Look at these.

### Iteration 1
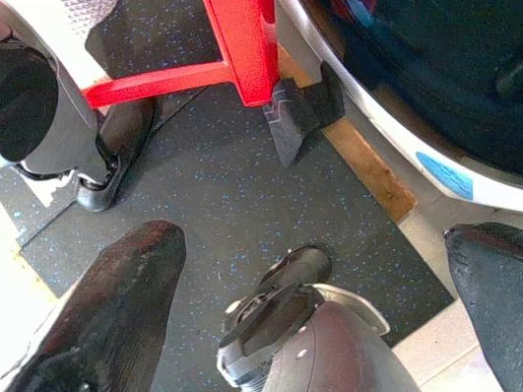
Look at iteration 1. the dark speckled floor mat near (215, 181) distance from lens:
23.8 inches

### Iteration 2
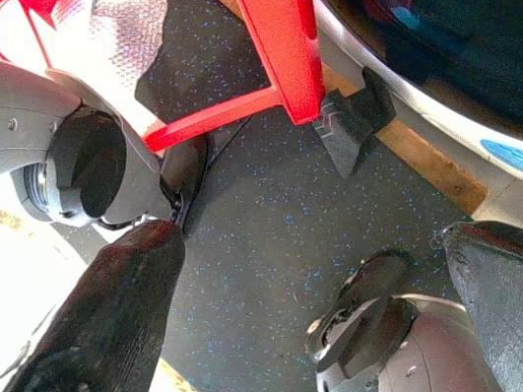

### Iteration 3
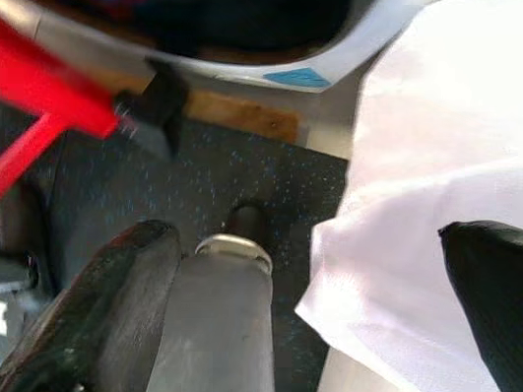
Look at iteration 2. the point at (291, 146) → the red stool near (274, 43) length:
9.7 inches
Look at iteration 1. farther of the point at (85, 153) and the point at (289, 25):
the point at (289, 25)

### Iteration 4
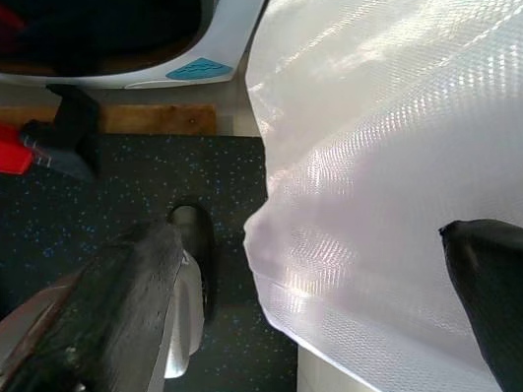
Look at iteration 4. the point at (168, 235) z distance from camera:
3.5 inches
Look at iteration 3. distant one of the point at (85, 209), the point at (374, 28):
the point at (85, 209)
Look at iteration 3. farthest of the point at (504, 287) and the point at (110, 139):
the point at (110, 139)
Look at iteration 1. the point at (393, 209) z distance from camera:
25.8 inches
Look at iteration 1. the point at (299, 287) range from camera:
11.0 inches
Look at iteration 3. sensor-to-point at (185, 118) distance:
23.7 inches
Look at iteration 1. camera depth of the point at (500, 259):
3.2 inches
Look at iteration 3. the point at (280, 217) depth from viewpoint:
24.4 inches
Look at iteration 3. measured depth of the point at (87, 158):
23.5 inches
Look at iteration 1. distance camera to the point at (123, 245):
3.1 inches
